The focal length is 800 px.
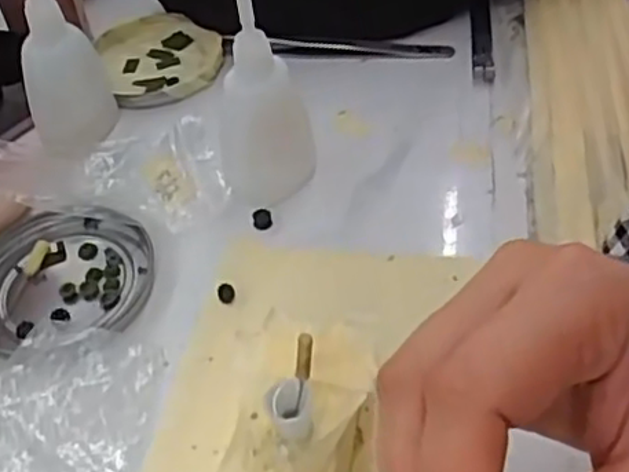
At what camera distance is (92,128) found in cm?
40.5

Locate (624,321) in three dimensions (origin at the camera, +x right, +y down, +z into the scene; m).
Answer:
(0.069, 0.019, 0.181)

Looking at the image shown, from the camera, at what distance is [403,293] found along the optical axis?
12.96 inches

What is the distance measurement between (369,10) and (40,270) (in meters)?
0.219

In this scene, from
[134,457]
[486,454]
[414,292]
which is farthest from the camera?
[414,292]

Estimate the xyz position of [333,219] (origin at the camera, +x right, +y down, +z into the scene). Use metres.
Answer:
(0.009, -0.008, 0.360)

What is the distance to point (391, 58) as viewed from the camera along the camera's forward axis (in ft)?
1.433

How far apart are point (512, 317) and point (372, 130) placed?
0.751 ft

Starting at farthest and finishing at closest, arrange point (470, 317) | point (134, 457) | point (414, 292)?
1. point (414, 292)
2. point (134, 457)
3. point (470, 317)

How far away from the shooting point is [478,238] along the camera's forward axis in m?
0.344

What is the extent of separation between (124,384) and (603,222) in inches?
8.10

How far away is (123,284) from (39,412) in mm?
70

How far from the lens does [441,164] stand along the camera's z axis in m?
0.377

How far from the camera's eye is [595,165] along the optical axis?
35.8 cm

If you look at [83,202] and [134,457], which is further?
[83,202]

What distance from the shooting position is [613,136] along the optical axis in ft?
1.211

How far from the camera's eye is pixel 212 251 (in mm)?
351

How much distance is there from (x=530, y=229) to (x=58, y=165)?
222 mm

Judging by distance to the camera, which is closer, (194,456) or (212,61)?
(194,456)

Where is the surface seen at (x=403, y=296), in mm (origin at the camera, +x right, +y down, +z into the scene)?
(36, 24, 329)

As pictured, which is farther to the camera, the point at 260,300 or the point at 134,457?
the point at 260,300

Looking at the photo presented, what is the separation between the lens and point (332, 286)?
33.6cm

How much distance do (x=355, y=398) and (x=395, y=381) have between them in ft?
0.249
